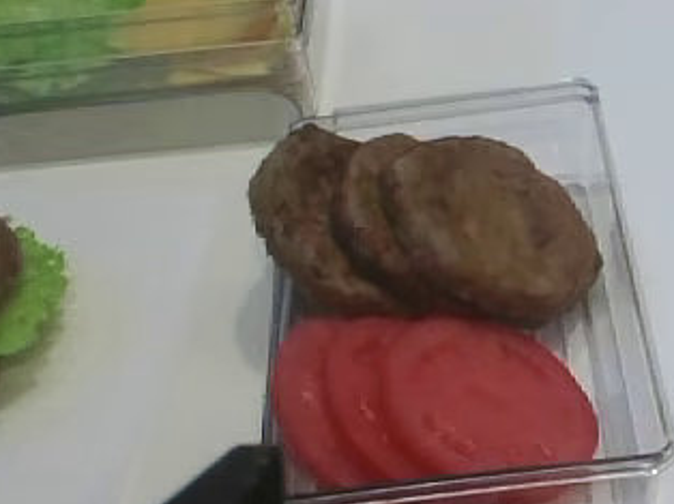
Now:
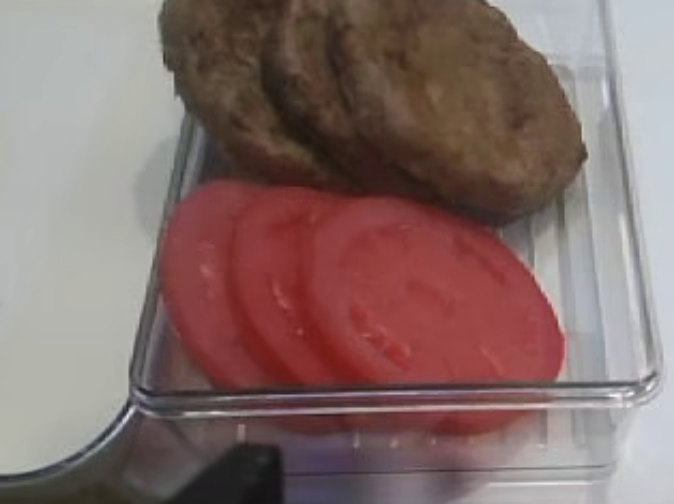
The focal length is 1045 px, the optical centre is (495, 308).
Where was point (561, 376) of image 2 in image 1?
[598, 452]
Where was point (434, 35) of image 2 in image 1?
[467, 179]
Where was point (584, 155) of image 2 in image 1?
[601, 262]
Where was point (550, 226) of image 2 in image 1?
[578, 324]
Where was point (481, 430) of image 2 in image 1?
[537, 502]
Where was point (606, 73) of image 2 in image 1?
[609, 188]
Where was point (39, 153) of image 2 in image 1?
[153, 305]
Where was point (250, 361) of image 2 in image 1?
[349, 465]
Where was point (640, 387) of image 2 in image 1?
[661, 455]
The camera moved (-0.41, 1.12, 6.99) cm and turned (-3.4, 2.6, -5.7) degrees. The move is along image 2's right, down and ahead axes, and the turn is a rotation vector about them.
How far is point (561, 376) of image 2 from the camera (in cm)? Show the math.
In image 1: (598, 452)
Lens distortion: small
Without the rotation = (598, 452) rotated by (3.4, -2.6, 5.7) degrees = (538, 396)
Parallax in x = 538 − 561 = -23 px
Pixels from centre = 538 − 495 = 43 px
Depth = (focal length × move right − pixels from centre × move ahead) ÷ parallax = (1045 × (-0.41) − 43 × 6.99) ÷ (-23) = (-428.45 − 300.57) ÷ (-23) = -729.02 ÷ (-23) = 31.7 cm
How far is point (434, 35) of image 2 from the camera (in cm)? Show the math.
In image 1: (467, 179)
Lens distortion: small
Without the rotation = (467, 179) rotated by (3.4, -2.6, 5.7) degrees = (435, 111)
Parallax in y = 111 − 35 = 76 px
Pixels from centre = 111 − 308 = -197 px
Depth = (focal length × move down − pixels from centre × move ahead) ÷ parallax = (1045 × 1.12 − (-197) × 6.99) ÷ 76 = (1170.4 − (-1377.03)) ÷ 76 = 2547.43 ÷ 76 = 33.5 cm
